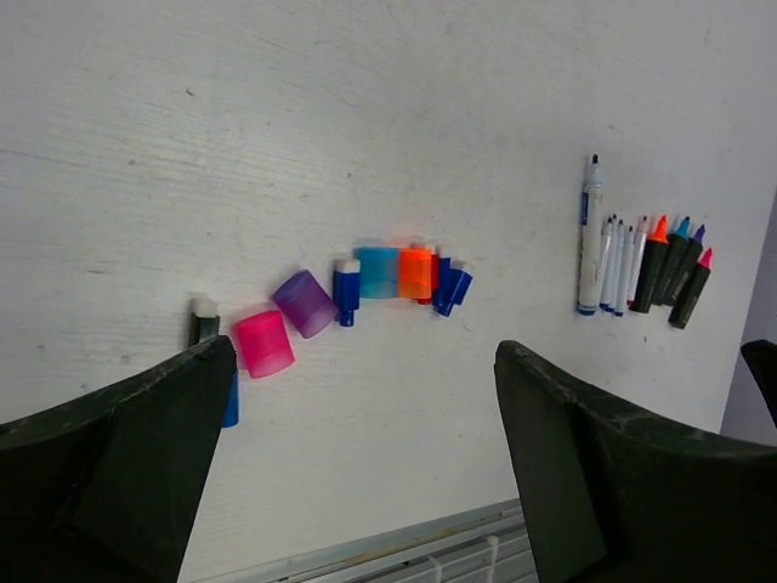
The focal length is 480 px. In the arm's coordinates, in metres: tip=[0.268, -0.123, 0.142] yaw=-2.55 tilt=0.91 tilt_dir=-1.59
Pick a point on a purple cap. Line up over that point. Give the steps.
Purple cap: pixel (300, 298)
Where the gripper would land: (227, 293)
Offset right in the picture ≈ 0.035 m
Offset up in the picture ≈ -0.004 m
Picture right, in the arm's axes = (cos(yaw), sin(yaw)) = (cos(-2.55), sin(-2.55)) = (-0.830, -0.558)
Picture up, in the arm's axes = (-sin(yaw), cos(yaw)) = (0.558, -0.830)
Move = offset right × picture right + offset up × picture up = 0.035 × (-0.830, -0.558) + (-0.004) × (0.558, -0.830) = (-0.031, -0.016) m
Target = tip + move = (0.268, -0.123) + (-0.031, -0.016) = (0.237, -0.139) m
Distance to move = √((-0.031)² + (-0.016)²) = 0.035 m
Lined up before moving (within 0.02 m)? 0.035 ≥ 0.02, so no
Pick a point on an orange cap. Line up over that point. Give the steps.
Orange cap: pixel (414, 260)
Where the gripper would land: (227, 293)
Offset right in the picture ≈ 0.111 m
Offset up in the picture ≈ 0.012 m
Picture right, in the arm's axes = (cos(yaw), sin(yaw)) = (cos(-2.55), sin(-2.55)) = (-0.830, -0.558)
Picture up, in the arm's axes = (-sin(yaw), cos(yaw)) = (0.558, -0.830)
Move = offset right × picture right + offset up × picture up = 0.111 × (-0.830, -0.558) + 0.012 × (0.558, -0.830) = (-0.085, -0.072) m
Target = tip + move = (0.268, -0.123) + (-0.085, -0.072) = (0.183, -0.195) m
Distance to move = √((-0.085)² + (-0.072)²) = 0.111 m
Lined up before moving (within 0.02 m)? 0.111 ≥ 0.02, so no
